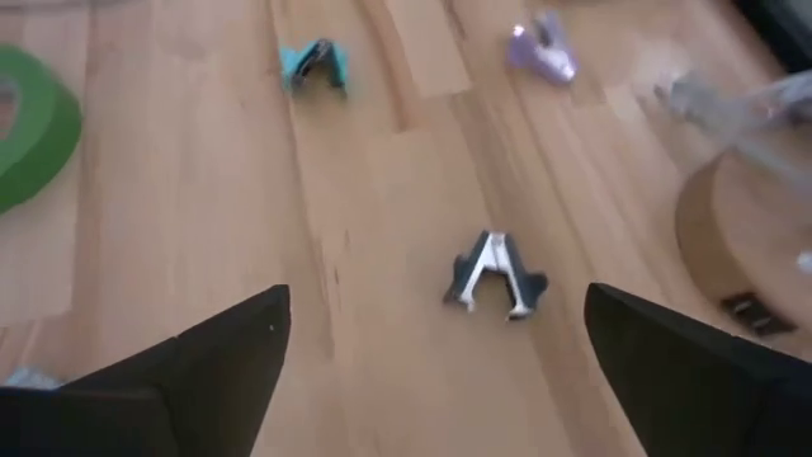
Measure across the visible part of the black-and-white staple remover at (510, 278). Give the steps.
Physical size ≈ 5.1 cm
Edge pixels: (455, 262), (546, 289)
Apparent size = √((546 − 455)² + (289 − 262)²) = 95 px
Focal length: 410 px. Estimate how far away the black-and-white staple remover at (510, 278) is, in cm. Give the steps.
Distance = focal length × physical size ÷ apparent size = 410 × 5.1 ÷ 95 = 22.0 cm
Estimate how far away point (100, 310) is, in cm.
23.0
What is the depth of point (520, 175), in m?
0.278
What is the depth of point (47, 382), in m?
0.207
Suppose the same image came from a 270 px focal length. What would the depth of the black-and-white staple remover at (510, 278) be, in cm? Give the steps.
Distance = focal length × physical size ÷ apparent size = 270 × 5.1 ÷ 95 = 14.5 cm
